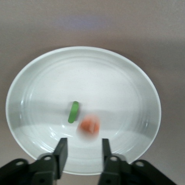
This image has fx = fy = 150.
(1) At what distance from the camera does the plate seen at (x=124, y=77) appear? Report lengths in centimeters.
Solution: 18.3 centimeters
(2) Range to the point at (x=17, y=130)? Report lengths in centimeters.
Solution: 20.6 centimeters
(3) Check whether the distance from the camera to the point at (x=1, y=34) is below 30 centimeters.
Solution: yes
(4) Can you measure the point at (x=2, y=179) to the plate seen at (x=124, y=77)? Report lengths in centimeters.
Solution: 15.1 centimeters
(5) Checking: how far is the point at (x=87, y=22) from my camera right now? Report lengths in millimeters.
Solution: 165 millimeters
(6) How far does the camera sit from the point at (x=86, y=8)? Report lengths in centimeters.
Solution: 15.9 centimeters
